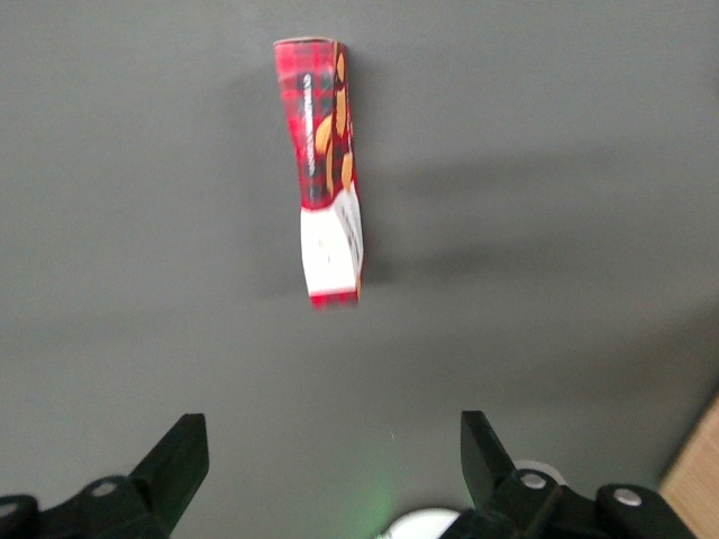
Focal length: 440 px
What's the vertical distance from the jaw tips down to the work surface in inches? 12.0 inches
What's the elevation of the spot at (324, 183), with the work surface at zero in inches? 3.9 inches
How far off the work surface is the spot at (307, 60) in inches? 3.9 inches
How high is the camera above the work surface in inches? 17.1 inches
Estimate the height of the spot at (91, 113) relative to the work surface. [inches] 0.0 inches
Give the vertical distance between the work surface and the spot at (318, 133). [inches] 4.0 inches
